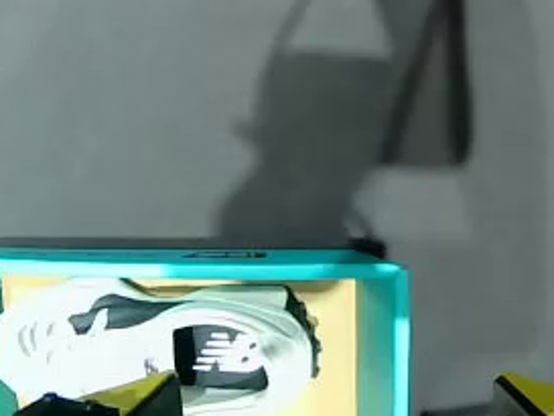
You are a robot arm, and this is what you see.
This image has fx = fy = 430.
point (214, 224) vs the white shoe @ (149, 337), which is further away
point (214, 224)
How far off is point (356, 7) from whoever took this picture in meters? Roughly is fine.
0.38 m
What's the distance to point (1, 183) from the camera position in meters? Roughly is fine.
0.38 m
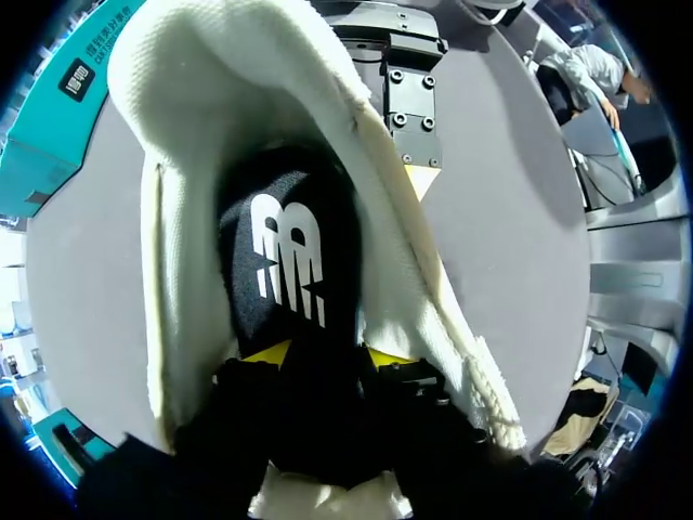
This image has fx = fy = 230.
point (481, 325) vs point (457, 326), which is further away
point (481, 325)
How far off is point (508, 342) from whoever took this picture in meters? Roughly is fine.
0.14 m
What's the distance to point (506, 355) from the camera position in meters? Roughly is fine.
0.14 m
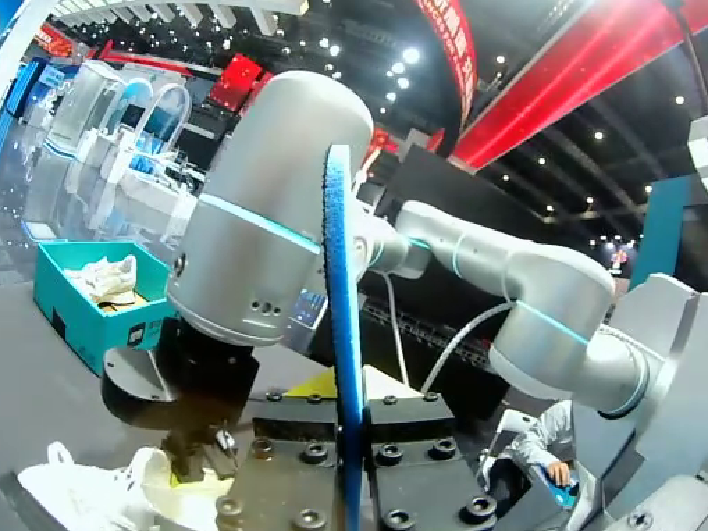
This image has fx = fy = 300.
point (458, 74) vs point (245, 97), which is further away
point (245, 97)
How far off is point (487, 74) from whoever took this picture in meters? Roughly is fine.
3.53 m
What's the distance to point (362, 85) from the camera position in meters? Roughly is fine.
5.21 m
